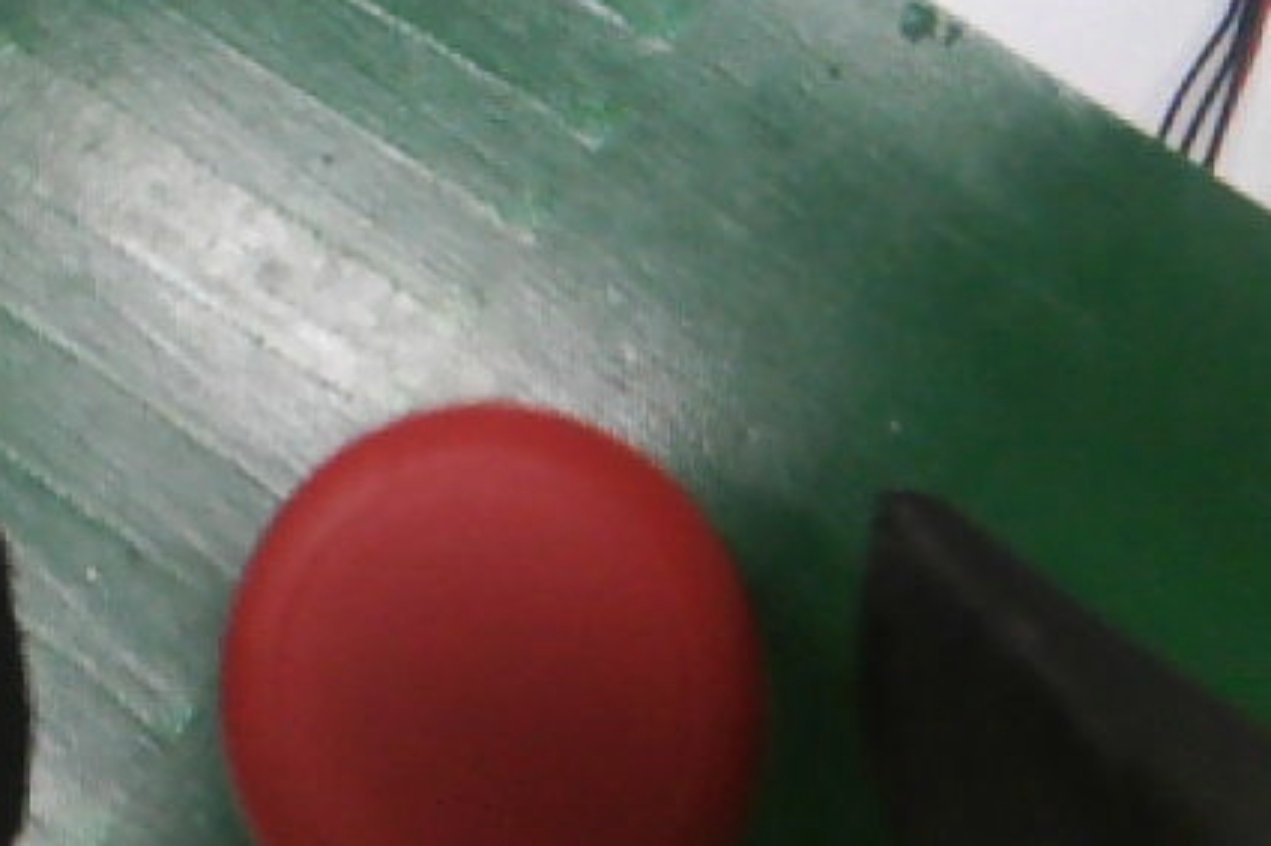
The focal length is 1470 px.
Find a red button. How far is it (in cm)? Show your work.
Location: (500, 695)
Edges: (225, 689), (764, 689)
Size in the image = 764 - 225 = 539 px
Physical size ≈ 4.0 cm
Distance = focal length × physical size / size in the image = 1470 × 4.0 / 539 = 10.9 cm
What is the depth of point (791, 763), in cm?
16.7
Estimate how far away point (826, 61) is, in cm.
18.3
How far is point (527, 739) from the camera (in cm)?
10.6
